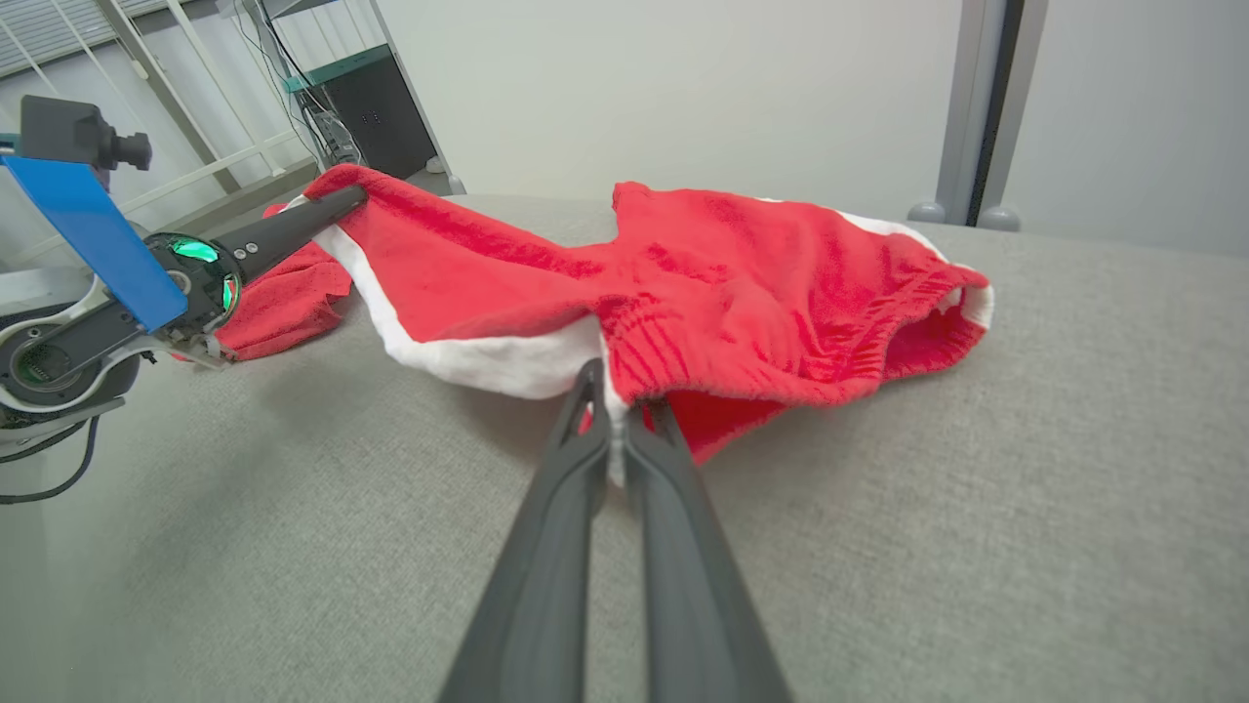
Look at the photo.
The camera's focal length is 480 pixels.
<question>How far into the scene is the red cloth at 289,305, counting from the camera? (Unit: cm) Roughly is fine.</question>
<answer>about 36 centimeters</answer>
